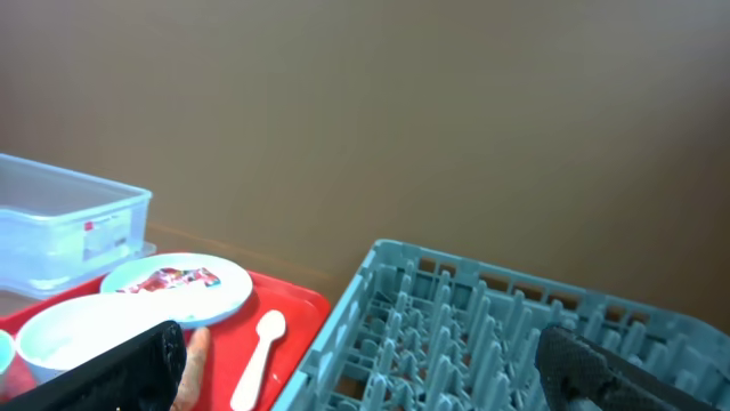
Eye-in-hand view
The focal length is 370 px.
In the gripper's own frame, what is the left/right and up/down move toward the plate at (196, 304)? Left: 21.2 centimetres, down: 24.0 centimetres.
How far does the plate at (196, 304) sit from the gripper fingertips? 44.0 centimetres.
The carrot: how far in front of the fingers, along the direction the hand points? 18.0 centimetres.
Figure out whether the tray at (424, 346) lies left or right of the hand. Right.
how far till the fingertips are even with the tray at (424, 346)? 29.7 centimetres.
